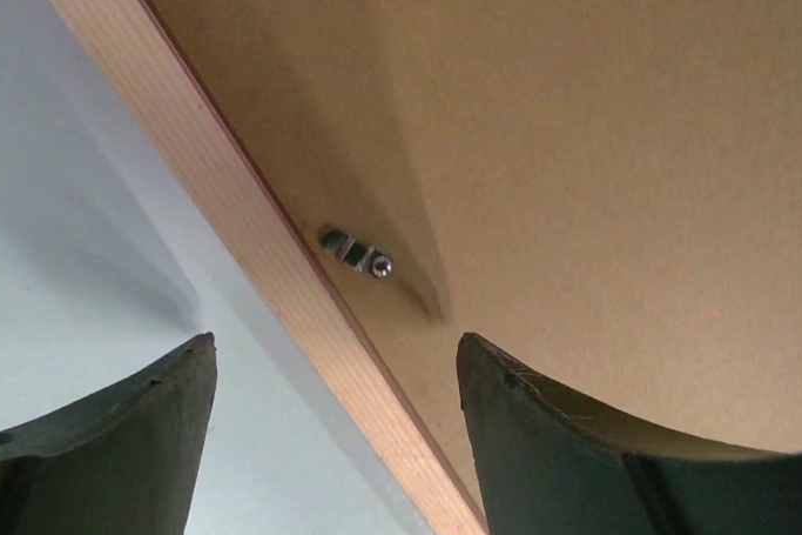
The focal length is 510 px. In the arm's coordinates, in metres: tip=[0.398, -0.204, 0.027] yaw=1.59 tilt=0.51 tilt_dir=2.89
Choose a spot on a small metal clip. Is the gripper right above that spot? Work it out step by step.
Small metal clip: pixel (356, 252)
Where the gripper would land: (335, 346)
Offset right in the picture ≈ 0.007 m
Offset up in the picture ≈ 0.026 m
Picture right, in the arm's axes = (cos(yaw), sin(yaw)) = (cos(1.59), sin(1.59)) = (-0.019, 1.000)
Picture up, in the arm's axes = (-sin(yaw), cos(yaw)) = (-1.000, -0.019)
Move = offset right × picture right + offset up × picture up = 0.007 × (-0.019, 1.000) + 0.026 × (-1.000, -0.019) = (-0.026, 0.007) m
New position = tip + move = (0.398, -0.204) + (-0.026, 0.007) = (0.372, -0.197) m
Distance to move = √((-0.026)² + 0.007²) = 0.027 m
Lined up (within 0.02 m)? 0.027 ≥ 0.02, so no
